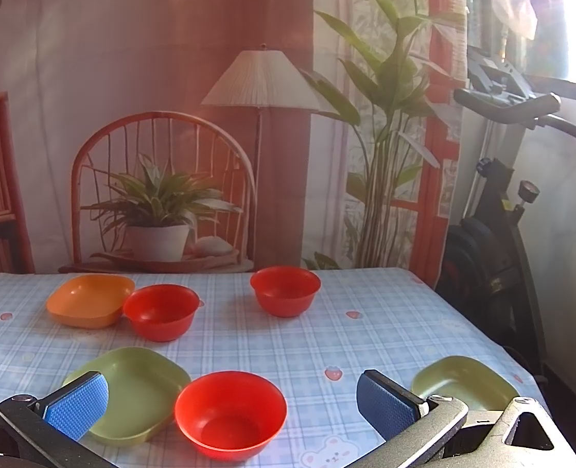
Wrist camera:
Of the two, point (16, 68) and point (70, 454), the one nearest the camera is point (70, 454).
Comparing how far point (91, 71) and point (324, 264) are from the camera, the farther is point (324, 264).
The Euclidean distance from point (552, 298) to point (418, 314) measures 64 centimetres.
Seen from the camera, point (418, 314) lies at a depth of 64 centimetres.
